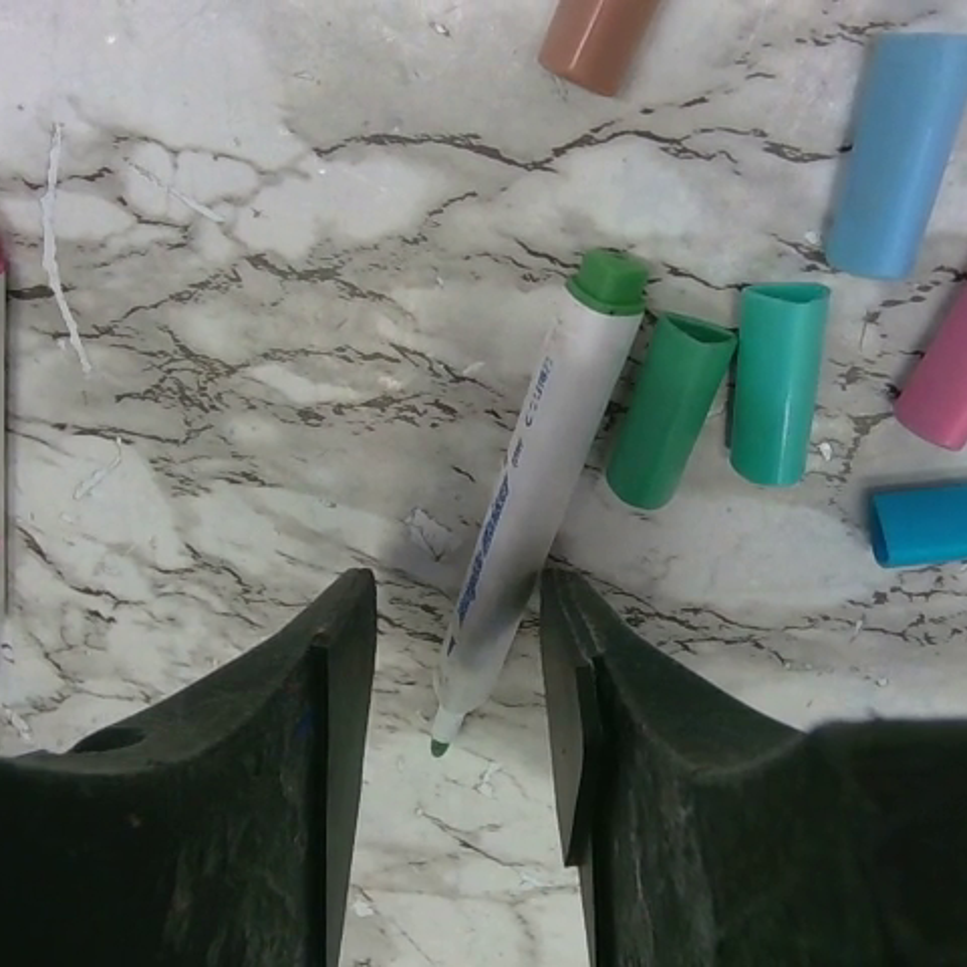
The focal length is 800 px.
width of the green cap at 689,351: 1.1 cm.
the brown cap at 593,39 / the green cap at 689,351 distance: 4.5 cm.
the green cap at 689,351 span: 3.2 cm.
